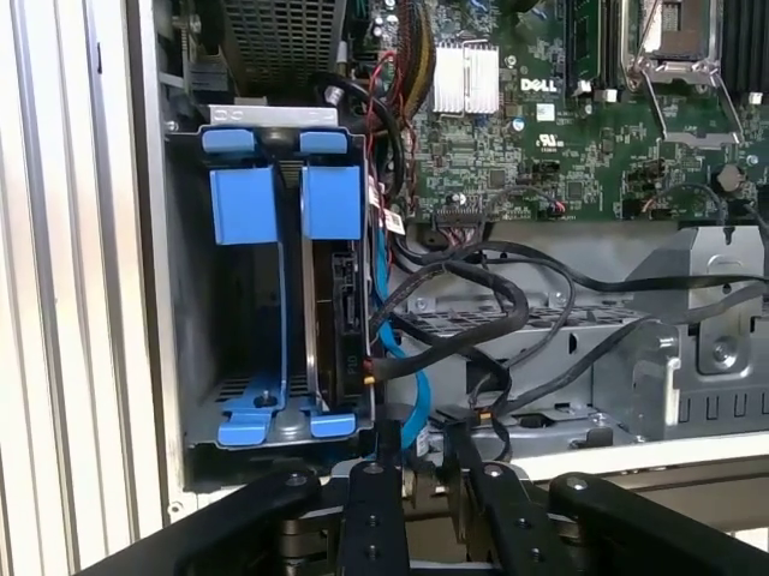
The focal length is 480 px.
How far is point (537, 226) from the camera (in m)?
0.341
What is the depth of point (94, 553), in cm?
31.2
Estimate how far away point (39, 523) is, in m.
0.306
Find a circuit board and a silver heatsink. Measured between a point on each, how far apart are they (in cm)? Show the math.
Circuit board: pixel (578, 149), depth ≈ 33.0 cm
Silver heatsink: pixel (465, 84), depth ≈ 30.7 cm
Difference across the image ≈ 9.0 cm
Depth difference = 33.0 - 30.7 = 2.3 cm
Distance = sqrt(difference across the image^2 + depth difference^2) = sqrt(9.0^2 + 2.3^2) = 9.3 cm
